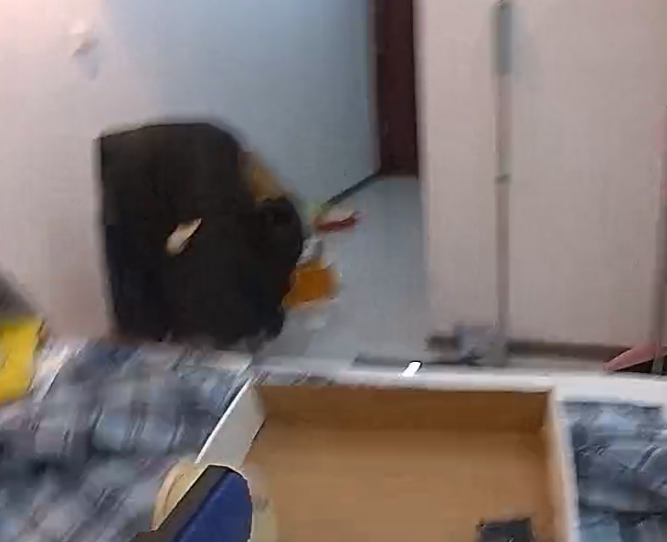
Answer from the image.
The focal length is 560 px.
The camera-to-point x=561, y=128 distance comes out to 1.53 m.
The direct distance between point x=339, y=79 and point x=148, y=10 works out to 1.99 m.
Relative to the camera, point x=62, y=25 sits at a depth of 1.80 m.
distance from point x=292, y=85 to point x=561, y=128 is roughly 2.21 m
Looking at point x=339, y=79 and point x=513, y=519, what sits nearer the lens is point x=513, y=519.
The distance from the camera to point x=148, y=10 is 2.20 m.
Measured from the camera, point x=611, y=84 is 1.42 m away.
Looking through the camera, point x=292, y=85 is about 3.40 m away.
